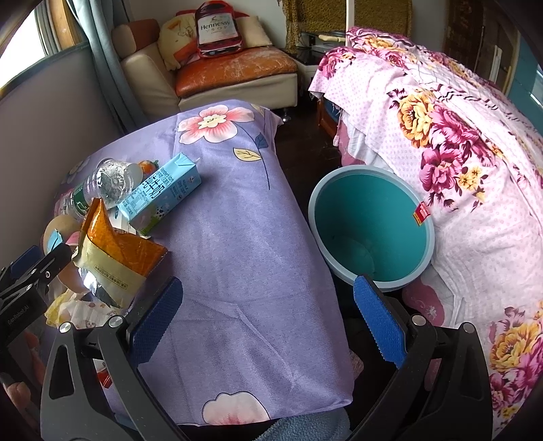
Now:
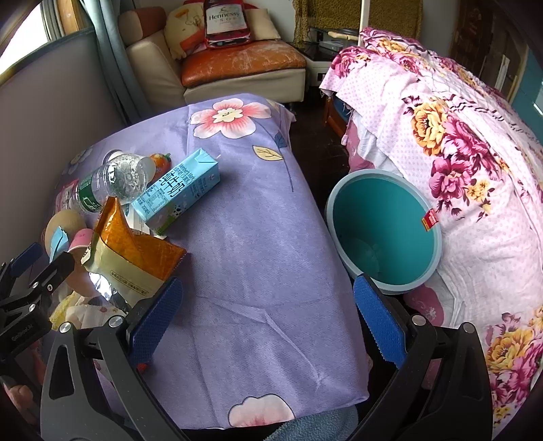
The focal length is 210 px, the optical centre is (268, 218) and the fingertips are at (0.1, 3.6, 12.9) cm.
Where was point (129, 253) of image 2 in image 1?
[111, 249]
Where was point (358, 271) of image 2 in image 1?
[341, 268]
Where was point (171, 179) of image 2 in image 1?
[152, 182]
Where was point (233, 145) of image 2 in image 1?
[215, 149]
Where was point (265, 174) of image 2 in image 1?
[244, 174]
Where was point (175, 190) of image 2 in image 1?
[156, 192]
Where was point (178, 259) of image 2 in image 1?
[159, 257]
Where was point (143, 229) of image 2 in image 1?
[130, 230]
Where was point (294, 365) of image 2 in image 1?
[266, 362]
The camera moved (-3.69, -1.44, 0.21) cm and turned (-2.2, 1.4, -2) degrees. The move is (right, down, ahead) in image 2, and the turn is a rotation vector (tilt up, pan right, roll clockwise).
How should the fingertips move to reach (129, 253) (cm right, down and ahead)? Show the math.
Same point in image 1: (111, 249)
Lens distortion: too large to triangulate
Depth by eye ≈ 17.0 cm
Right of the camera ≈ -13.5 cm
Down from the camera ≈ 3.4 cm
From the fingertips = (right, down, depth) - fingertips = (-13.5, 3.4, 17.0) - (0.1, 3.6, 12.9) = (-13.6, -0.2, 4.1) cm
Would the fingertips close on that exact spot? no
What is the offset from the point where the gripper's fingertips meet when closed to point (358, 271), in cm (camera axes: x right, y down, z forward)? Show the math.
Same point in image 1: (341, 268)
Lens distortion: too large to triangulate
Depth by eye ≈ 27.0 cm
Right of the camera ≈ 12.7 cm
Down from the camera ≈ 7.4 cm
From the fingertips = (right, down, depth) - fingertips = (12.7, 7.4, 27.0) - (0.1, 3.6, 12.9) = (12.6, 3.8, 14.1) cm
Would the fingertips close on that exact spot? no
